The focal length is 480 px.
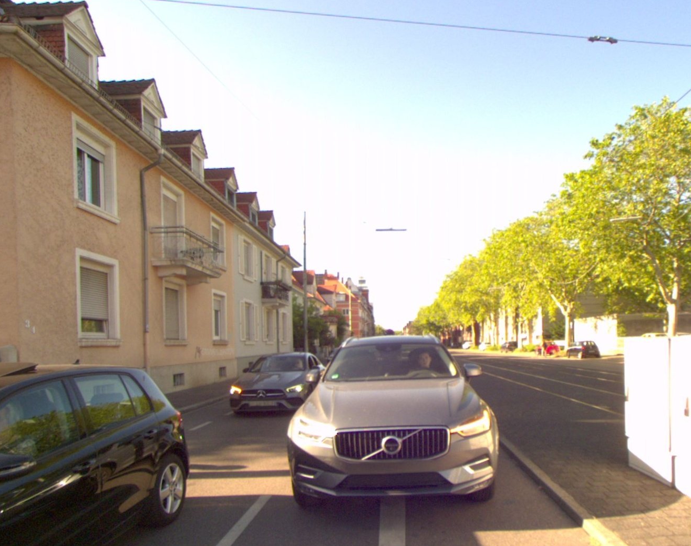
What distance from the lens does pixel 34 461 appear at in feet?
10.2

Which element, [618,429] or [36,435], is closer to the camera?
[36,435]

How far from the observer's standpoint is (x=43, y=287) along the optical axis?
422 inches

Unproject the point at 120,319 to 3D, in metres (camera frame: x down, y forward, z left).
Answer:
(1.34, 13.39, 5.95)

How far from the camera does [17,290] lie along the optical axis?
10007 mm

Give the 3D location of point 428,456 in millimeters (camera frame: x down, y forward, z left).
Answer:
(1460, 3601, -668)

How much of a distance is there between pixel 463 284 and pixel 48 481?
75164 mm

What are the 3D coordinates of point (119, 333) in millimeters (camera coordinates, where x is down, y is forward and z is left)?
(1696, 13213, 5946)

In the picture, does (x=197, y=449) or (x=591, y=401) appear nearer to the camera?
(x=197, y=449)

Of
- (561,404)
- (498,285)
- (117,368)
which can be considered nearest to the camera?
(561,404)

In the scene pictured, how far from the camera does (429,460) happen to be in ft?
11.7

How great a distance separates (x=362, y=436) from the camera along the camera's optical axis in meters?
3.73

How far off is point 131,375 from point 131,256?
131 inches

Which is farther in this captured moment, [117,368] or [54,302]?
[117,368]

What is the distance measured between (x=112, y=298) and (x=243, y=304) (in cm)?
1069

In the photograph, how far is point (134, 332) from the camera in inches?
550

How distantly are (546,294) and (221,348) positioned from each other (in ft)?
125

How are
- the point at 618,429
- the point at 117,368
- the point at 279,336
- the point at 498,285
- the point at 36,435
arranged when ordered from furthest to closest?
the point at 498,285 → the point at 279,336 → the point at 117,368 → the point at 618,429 → the point at 36,435

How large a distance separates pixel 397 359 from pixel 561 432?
379cm

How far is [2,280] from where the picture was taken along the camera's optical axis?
996 cm

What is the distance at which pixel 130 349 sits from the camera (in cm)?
1369

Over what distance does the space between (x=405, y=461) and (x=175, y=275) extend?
13373 mm

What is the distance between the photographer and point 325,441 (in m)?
3.75
